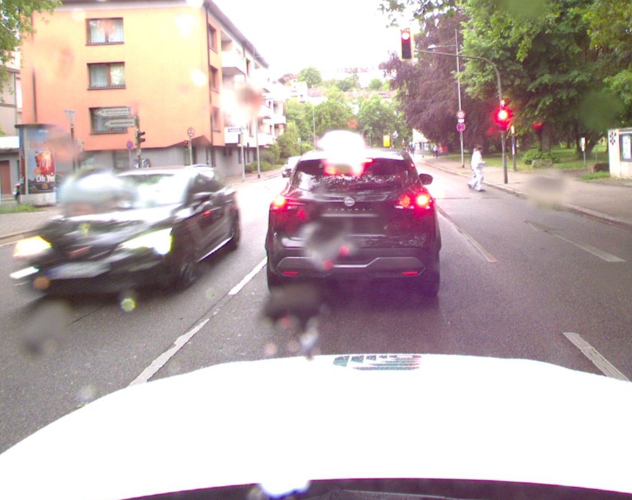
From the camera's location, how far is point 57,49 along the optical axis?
3377cm

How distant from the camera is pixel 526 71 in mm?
30444

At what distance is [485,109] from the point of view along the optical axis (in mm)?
50272

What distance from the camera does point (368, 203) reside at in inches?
206

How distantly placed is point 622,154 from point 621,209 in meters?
8.54

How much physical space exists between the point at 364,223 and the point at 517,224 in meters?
6.92

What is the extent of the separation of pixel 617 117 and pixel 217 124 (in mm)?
26240

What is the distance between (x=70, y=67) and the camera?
33903 millimetres

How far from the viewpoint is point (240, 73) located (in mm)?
42413

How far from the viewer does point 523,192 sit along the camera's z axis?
17817 millimetres

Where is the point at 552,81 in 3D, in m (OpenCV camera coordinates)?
(13.92, -9.57, 29.31)

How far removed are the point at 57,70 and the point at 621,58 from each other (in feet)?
110

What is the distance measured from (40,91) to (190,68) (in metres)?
9.35

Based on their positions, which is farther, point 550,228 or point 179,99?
point 179,99

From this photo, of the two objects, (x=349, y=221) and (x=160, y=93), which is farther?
(x=160, y=93)

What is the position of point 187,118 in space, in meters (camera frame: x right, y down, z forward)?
(-7.95, -8.18, 34.00)

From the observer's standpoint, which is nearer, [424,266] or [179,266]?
[424,266]

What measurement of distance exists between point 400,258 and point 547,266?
2855 mm

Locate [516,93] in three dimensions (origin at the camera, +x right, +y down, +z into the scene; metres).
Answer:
(13.27, -10.06, 33.33)

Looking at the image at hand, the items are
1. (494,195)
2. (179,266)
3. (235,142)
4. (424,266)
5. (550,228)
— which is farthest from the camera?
(235,142)

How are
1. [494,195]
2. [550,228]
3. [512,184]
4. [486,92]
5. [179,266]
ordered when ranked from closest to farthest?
1. [179,266]
2. [550,228]
3. [494,195]
4. [512,184]
5. [486,92]

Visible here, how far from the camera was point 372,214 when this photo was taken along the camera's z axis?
5260mm

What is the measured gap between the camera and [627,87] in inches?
979
